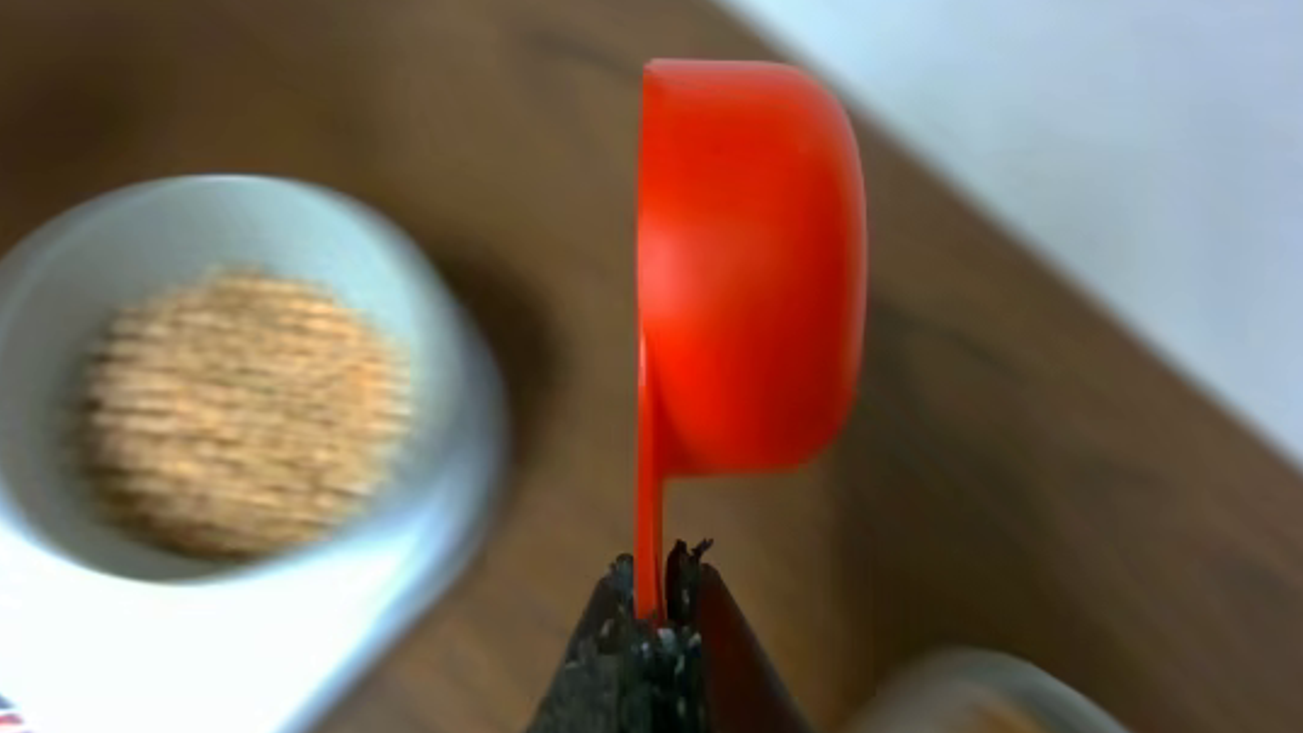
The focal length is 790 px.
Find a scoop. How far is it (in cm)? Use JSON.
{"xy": [748, 151], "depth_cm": 9.7}
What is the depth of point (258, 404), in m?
0.248
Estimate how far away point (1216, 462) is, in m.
0.391
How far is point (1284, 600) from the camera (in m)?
0.371
